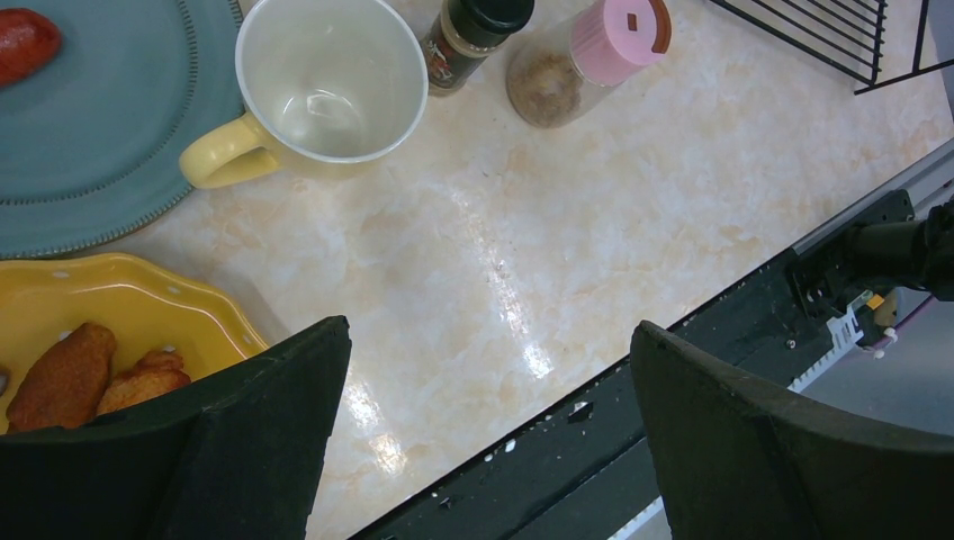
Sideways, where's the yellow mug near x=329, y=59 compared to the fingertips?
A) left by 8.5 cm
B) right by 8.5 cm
A) left by 8.5 cm

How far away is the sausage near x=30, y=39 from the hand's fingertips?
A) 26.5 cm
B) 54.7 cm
A) 26.5 cm

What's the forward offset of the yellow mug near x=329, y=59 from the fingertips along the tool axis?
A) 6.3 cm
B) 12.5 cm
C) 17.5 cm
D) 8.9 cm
C) 17.5 cm

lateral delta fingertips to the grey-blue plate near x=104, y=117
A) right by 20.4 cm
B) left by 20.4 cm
B) left by 20.4 cm

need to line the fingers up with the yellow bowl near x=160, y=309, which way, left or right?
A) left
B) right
A) left

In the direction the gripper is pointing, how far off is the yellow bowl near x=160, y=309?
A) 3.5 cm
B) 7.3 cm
B) 7.3 cm

